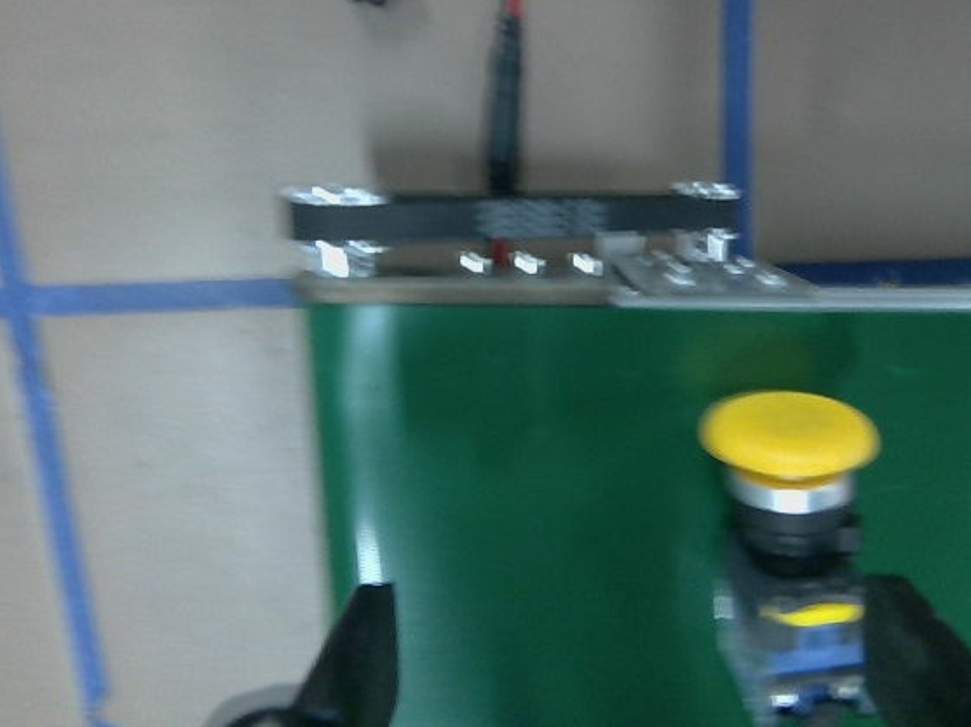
Operator: How far must you still advance to be level with the yellow button at pixel (794,438)?
Robot: Estimated 4.8 centimetres.
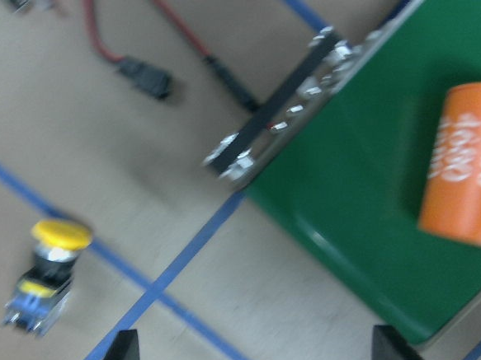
Operator: How far must you still advance to be level with the smooth yellow-capped button at pixel (67,235)?
Robot: Estimated 11.6 centimetres.
